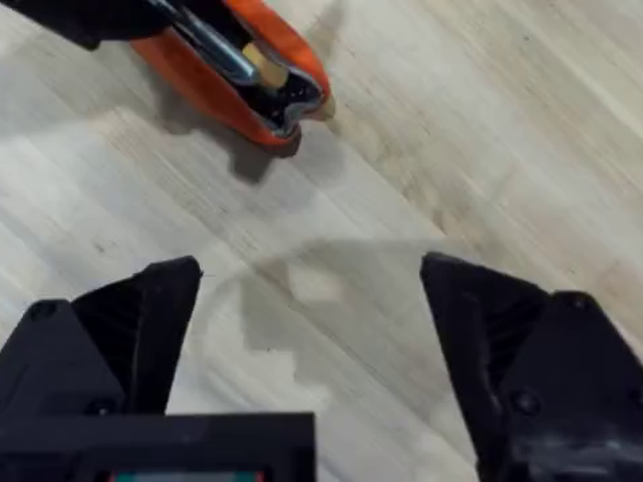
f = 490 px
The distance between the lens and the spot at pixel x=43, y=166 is 16.2 inches.
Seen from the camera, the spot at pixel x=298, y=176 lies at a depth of 16.7 inches.
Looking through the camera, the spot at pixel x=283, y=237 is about 16.8 inches away.
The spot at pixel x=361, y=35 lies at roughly 16.8 inches from the camera.
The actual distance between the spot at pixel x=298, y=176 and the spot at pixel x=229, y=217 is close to 2.7 inches.
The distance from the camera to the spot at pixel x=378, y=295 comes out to 17.0 inches.
